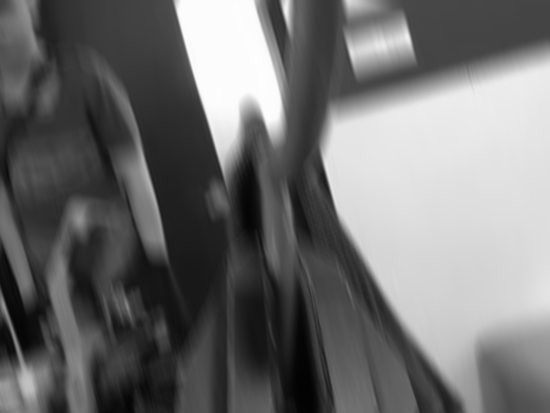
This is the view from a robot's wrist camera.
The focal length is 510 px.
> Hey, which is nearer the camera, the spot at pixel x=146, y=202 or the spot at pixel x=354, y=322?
the spot at pixel x=354, y=322
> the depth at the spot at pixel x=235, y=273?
87 millimetres
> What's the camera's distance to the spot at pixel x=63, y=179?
1086 millimetres
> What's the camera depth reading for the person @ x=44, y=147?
1074 millimetres
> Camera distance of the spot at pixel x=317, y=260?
92 millimetres
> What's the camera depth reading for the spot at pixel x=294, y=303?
87 millimetres
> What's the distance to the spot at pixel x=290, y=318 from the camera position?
86 millimetres
